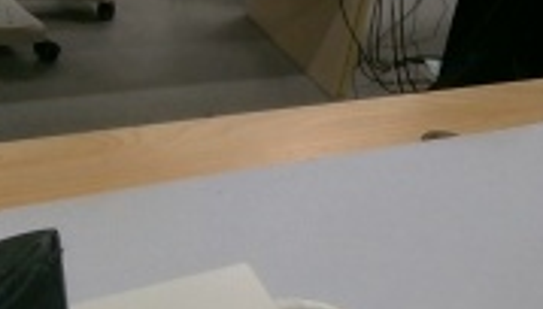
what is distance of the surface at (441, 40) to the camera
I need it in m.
1.98 m

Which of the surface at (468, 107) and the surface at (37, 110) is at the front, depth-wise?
the surface at (468, 107)

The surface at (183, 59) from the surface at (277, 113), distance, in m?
1.51 m

